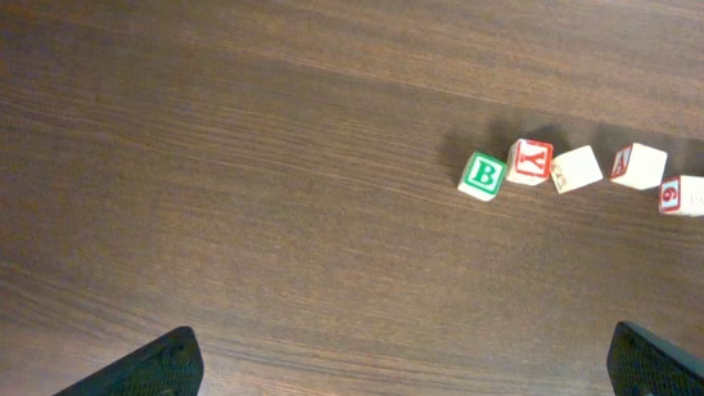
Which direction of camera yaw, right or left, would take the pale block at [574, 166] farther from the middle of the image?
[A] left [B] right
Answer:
A
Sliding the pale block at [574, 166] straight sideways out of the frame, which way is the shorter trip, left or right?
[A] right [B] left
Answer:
A
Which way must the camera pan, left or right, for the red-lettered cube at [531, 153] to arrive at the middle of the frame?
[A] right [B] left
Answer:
A
